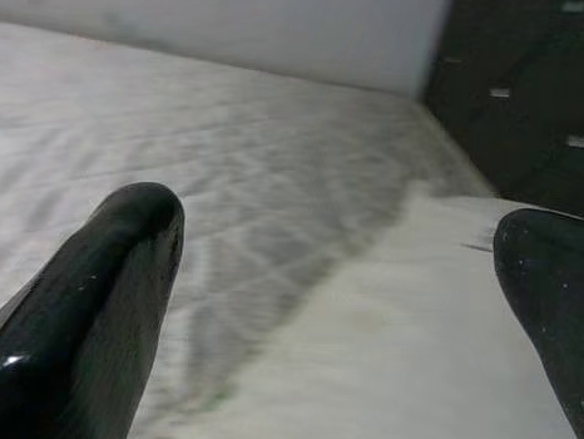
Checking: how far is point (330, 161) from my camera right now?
94.9 cm
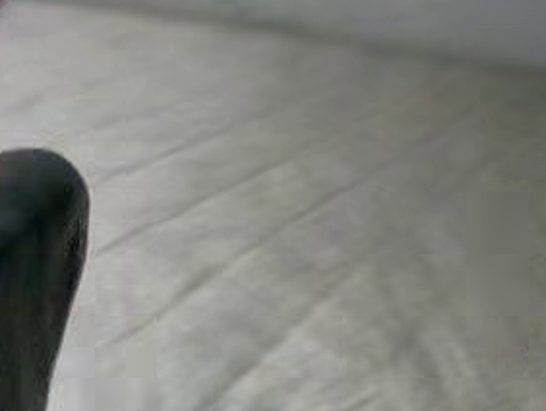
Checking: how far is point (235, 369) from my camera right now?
69.0 cm
